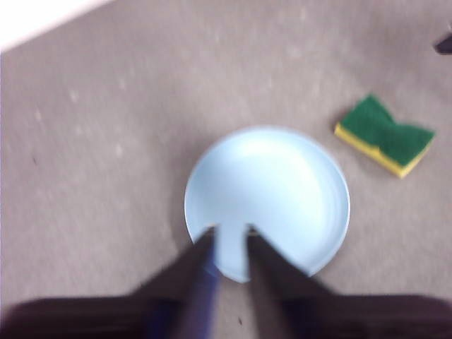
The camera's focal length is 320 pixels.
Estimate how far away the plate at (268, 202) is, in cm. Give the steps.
Actual size: about 20.3 cm
Edge pixels: (184, 211), (348, 195)
Size in pixels = sqrt((348 - 184)^2 + (211 - 195)^2) = 165 px
Distance from the camera = focal length * actual size / size in pixels = 320 * 20.3 / 165 = 39.4 cm
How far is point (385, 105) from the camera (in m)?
0.466
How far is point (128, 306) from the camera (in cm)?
5.5
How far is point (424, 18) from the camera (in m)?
0.534
